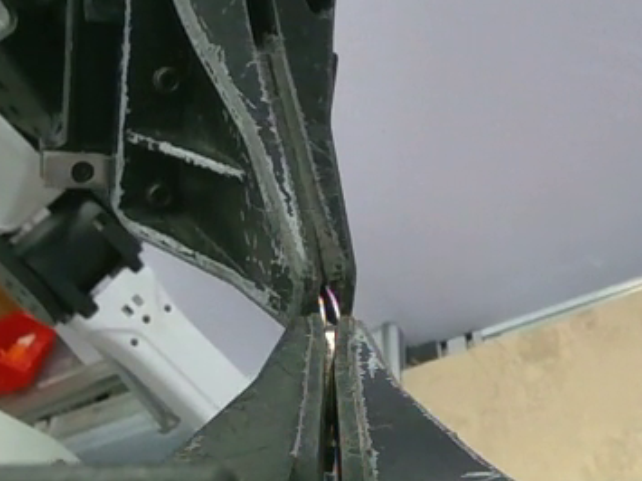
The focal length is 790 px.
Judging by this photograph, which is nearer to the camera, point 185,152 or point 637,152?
point 185,152

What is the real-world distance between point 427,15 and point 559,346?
34.4cm

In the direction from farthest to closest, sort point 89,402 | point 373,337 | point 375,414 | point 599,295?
point 89,402
point 373,337
point 599,295
point 375,414

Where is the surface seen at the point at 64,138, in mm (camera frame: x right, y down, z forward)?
(-69, -27, 212)

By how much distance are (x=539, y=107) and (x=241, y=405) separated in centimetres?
70.4

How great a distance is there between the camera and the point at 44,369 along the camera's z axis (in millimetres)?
1279

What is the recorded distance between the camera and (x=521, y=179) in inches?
31.33

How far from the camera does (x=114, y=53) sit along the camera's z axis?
208 millimetres

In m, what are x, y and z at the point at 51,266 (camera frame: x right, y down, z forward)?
(-0.180, 0.018, 0.529)

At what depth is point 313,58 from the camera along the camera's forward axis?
18.0 cm

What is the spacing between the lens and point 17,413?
46.96 inches

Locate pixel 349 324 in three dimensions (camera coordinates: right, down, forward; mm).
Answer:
(5, 15, 139)

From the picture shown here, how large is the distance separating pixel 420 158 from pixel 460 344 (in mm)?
217

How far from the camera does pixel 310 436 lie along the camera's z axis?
0.091 metres

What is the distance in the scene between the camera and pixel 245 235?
173 mm

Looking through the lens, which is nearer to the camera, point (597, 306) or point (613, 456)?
point (613, 456)

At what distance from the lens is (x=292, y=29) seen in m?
0.181

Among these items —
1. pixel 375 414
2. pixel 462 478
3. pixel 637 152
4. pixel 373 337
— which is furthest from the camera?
pixel 373 337

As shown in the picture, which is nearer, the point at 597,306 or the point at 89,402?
the point at 597,306

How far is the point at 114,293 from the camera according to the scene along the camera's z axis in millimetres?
561

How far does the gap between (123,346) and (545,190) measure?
459 mm

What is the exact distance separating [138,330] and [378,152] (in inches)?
13.06

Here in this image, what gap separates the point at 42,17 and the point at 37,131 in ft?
0.174
